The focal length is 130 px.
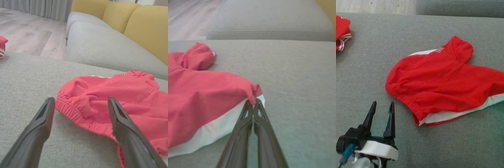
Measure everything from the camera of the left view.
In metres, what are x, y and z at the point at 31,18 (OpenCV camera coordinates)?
(-1.117, -1.394, 2.848)

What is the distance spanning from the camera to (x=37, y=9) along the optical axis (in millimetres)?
3279

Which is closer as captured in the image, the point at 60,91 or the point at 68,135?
the point at 68,135

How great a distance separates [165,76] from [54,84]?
612mm

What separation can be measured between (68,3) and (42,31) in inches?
63.42

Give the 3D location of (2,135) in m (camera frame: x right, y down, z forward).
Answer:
(-0.101, 0.064, 0.159)

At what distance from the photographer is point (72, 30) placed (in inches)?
49.11

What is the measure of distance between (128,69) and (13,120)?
559 millimetres

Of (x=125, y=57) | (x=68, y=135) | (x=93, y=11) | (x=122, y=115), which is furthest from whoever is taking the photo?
(x=93, y=11)

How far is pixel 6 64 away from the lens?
0.303m

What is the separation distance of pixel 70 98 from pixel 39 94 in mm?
76

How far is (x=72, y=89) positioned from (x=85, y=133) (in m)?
0.071

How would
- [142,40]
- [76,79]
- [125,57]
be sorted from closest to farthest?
1. [76,79]
2. [125,57]
3. [142,40]

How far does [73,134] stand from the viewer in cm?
18.4

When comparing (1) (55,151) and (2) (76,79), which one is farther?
(2) (76,79)

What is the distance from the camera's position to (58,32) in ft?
7.636

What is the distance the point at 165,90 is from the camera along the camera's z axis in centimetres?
38.6

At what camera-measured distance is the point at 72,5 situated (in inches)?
103.43

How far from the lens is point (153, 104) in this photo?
0.254 meters

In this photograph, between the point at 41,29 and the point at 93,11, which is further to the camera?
the point at 93,11

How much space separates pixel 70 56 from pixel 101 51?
0.686 ft

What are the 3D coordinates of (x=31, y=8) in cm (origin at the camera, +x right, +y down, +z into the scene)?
(-125.9, -182.8, 326.1)

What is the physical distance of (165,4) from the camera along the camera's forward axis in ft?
4.871
